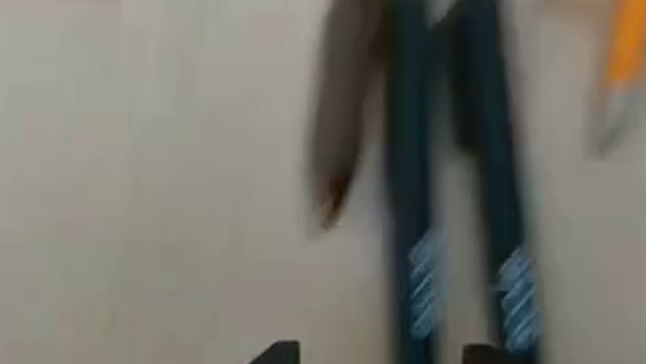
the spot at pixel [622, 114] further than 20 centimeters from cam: No
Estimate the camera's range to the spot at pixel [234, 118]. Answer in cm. Looks like 13.9 centimeters.
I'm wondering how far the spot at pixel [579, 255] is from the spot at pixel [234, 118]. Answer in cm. Straight line: 8.0 centimeters.
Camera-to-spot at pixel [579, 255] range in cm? I'd say 14.3 centimeters.
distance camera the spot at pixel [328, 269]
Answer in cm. Looks like 13.6 centimeters.
